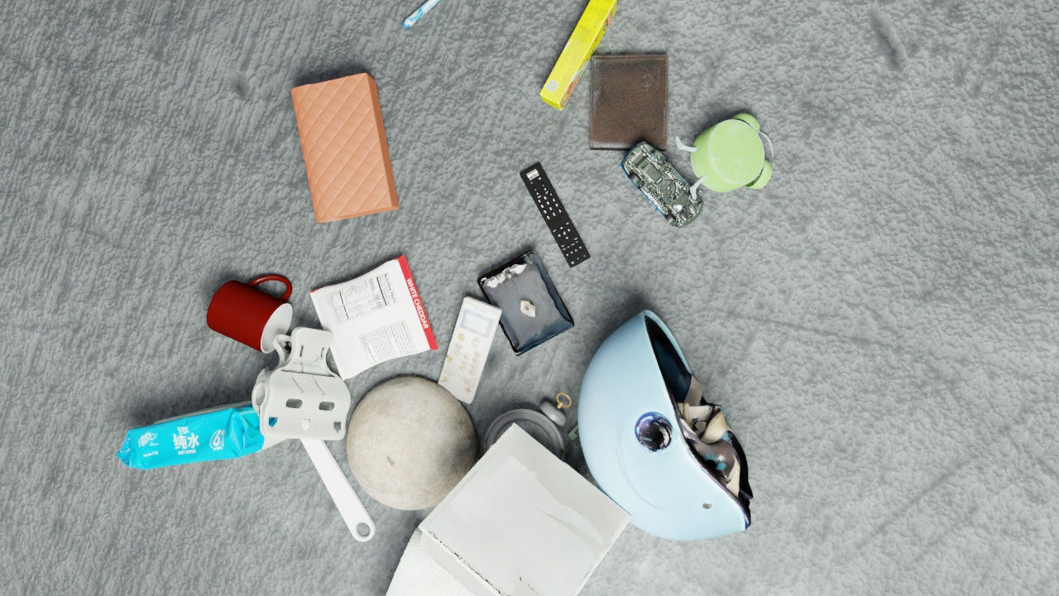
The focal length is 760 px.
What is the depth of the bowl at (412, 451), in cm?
97.9
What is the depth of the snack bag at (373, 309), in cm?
100.4
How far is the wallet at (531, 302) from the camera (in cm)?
98.0
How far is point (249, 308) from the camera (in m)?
0.982
